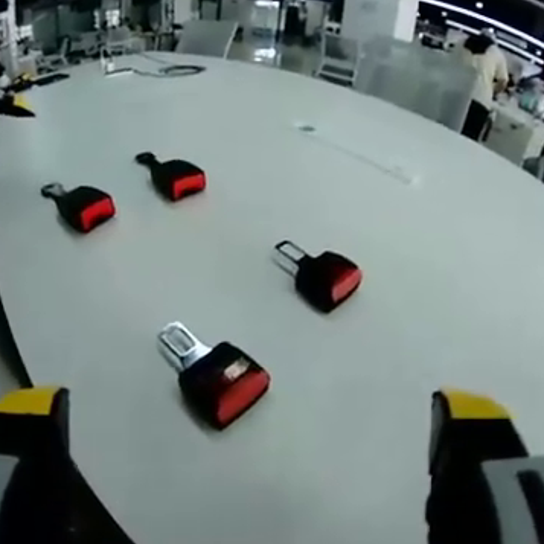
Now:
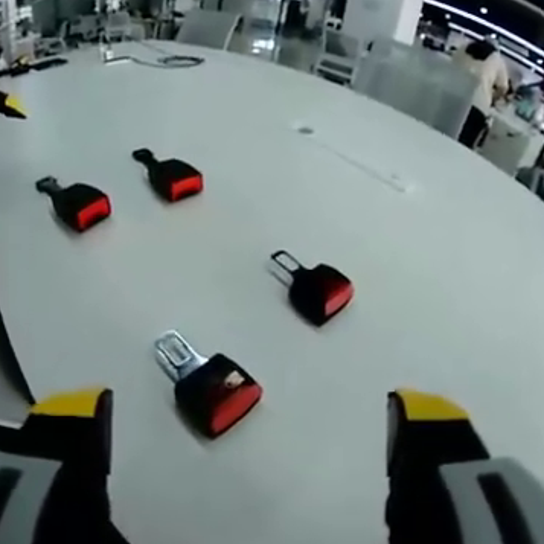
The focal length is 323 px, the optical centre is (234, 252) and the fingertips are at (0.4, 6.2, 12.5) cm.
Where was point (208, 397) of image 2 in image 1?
[213, 387]
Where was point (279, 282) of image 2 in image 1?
[284, 271]
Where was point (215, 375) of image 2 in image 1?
[220, 364]
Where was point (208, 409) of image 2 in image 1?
[213, 399]
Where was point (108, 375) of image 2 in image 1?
[111, 367]
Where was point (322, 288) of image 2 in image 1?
[328, 275]
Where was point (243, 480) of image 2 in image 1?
[252, 473]
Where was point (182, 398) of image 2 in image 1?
[186, 389]
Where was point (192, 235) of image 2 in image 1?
[196, 231]
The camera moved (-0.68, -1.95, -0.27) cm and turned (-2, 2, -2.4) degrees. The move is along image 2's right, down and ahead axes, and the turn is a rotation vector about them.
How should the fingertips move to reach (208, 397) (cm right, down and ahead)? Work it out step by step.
Same point in image 1: (213, 387)
Lens distortion: too large to triangulate
Depth ≈ 20.1 cm
Right of the camera ≈ -1.8 cm
Down from the camera ≈ 9.7 cm
Offset = (right, down, depth) − fingertips = (-1.8, 9.7, 20.1) − (0.4, 6.2, 12.5) = (-2.2, 3.5, 7.6) cm
If I closed now, would that point be between the fingertips? no
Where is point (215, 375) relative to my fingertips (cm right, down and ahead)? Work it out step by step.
Same point in image 1: (220, 364)
Lens distortion: too large to triangulate
Depth ≈ 21.3 cm
Right of the camera ≈ -1.3 cm
Down from the camera ≈ 8.5 cm
Offset = (right, down, depth) − fingertips = (-1.3, 8.5, 21.3) − (0.4, 6.2, 12.5) = (-1.7, 2.3, 8.8) cm
If I closed now, would that point be between the fingertips? no
